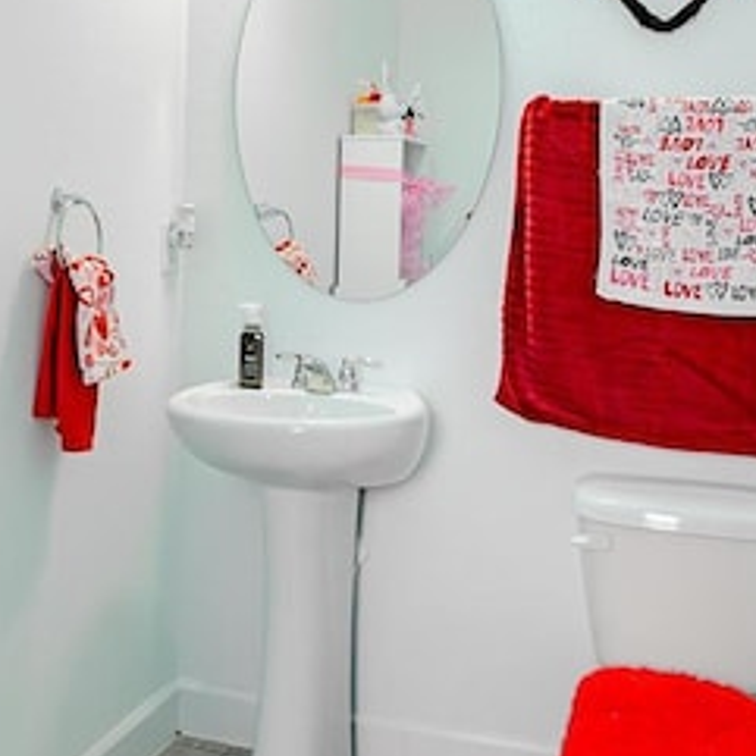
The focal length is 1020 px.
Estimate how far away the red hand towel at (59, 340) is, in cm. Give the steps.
Edge pixels: (69, 265), (59, 447)
Physical span ≈ 33.2 cm
Span in pixels = √((69 - 59)² + (447 - 265)²) = 182 px
Depth = focal length · physical span / span in pixels = 1020 · 33.2 / 182 = 186.1 cm
